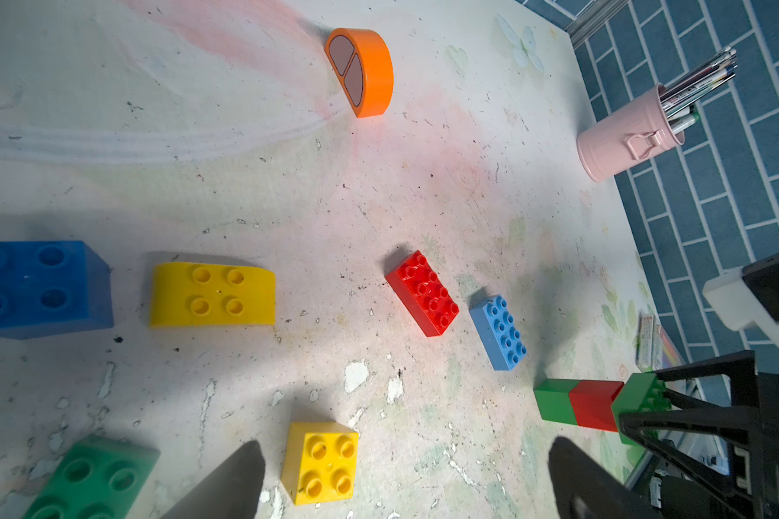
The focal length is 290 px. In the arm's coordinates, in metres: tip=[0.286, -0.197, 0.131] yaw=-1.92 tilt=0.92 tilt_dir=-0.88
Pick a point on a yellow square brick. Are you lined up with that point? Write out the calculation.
Yellow square brick: pixel (321, 462)
Where the gripper would land if it went straight down: (304, 405)
Offset right in the picture ≈ 0.000 m
Offset up in the picture ≈ -0.022 m
Picture right, in the arm's axes = (cos(yaw), sin(yaw)) = (cos(-1.92), sin(-1.92)) = (-0.342, -0.940)
Picture up, in the arm's axes = (-sin(yaw), cos(yaw)) = (0.940, -0.342)
Move = offset right × picture right + offset up × picture up = 0.000 × (-0.342, -0.940) + (-0.022) × (0.940, -0.342) = (-0.021, 0.008) m
Goal = tip + move = (0.286, -0.197) + (-0.021, 0.008) = (0.265, -0.189) m
Length of the move = √((-0.021)² + 0.008²) = 0.022 m
Lined up (within 0.02 m)? 0.022 ≥ 0.02, so no
